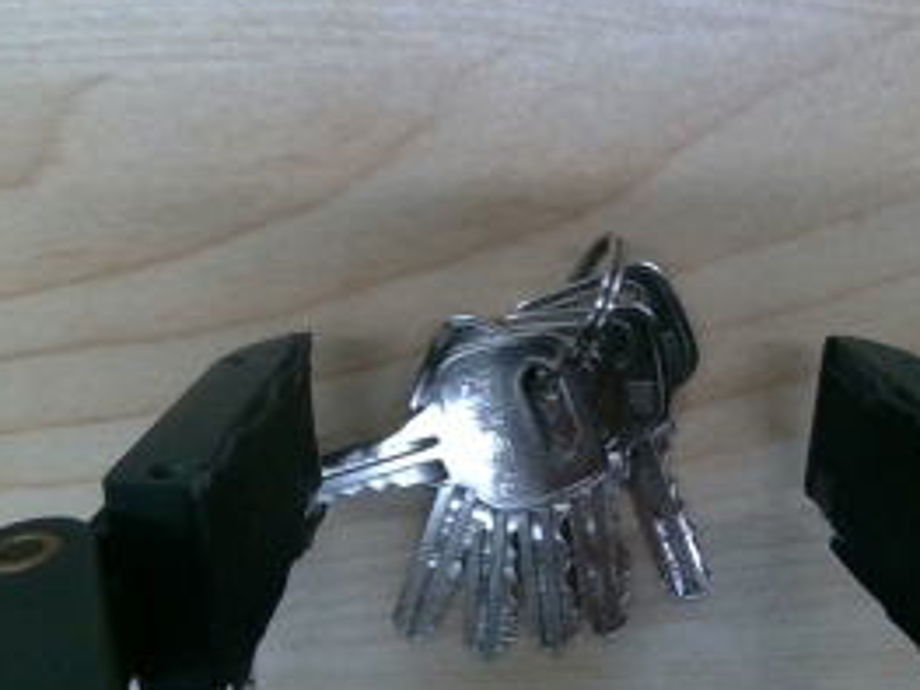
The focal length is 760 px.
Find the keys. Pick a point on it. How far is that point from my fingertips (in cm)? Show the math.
Where the fingertips would meet: at (562, 401), depth ~ 11.2 cm
Keys: at (543, 457), depth ~ 10.4 cm
Ahead = object depth - fingertip depth = 10.4 - 11.2 = -0.8 cm
Right of the fingertips ~ -0.3 cm
Down from the fingertips ~ 0.7 cm
Straight-line distance = sqrt(ahead**2 + right**2 + down**2) = sqrt((-0.8)**2 + (-0.3)**2 + 0.7**2) = 1.1 cm
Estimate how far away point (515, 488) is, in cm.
10.4
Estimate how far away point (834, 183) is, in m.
0.102
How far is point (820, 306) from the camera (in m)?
0.105
